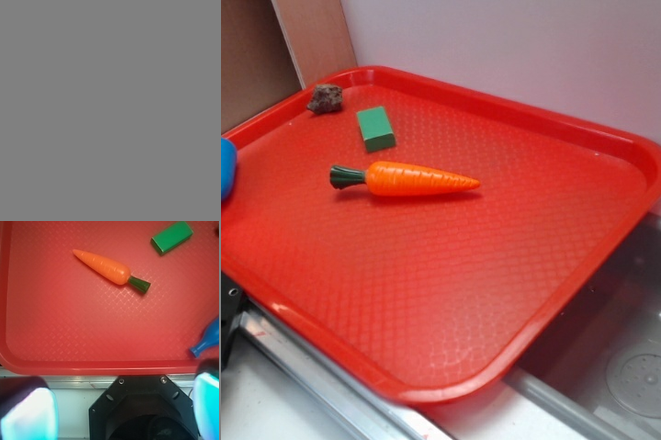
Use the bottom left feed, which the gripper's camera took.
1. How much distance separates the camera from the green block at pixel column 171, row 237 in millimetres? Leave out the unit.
294
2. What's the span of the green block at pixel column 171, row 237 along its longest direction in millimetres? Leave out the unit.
64
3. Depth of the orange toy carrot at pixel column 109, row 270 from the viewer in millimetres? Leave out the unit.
280
